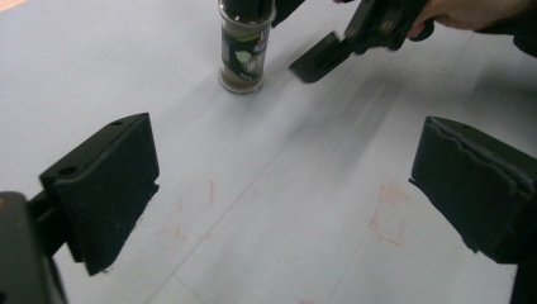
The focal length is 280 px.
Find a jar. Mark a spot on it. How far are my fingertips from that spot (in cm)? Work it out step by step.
Where the fingertips would meet: at (280, 140), depth ≈ 10.8 cm
Jar: at (246, 48), depth ≈ 21.0 cm
Forward = object depth - fingertip depth = 21.0 - 10.8 = 10.2 cm
Right of the fingertips ≈ -2.2 cm
Down from the fingertips ≈ -7.4 cm
Total distance = √(forward² + right² + down²) = √(10.2² + (-2.2)² + (-7.4)²) = 12.8 cm
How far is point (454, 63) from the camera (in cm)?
32.2
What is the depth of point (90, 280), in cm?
16.9
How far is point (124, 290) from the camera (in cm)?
16.9
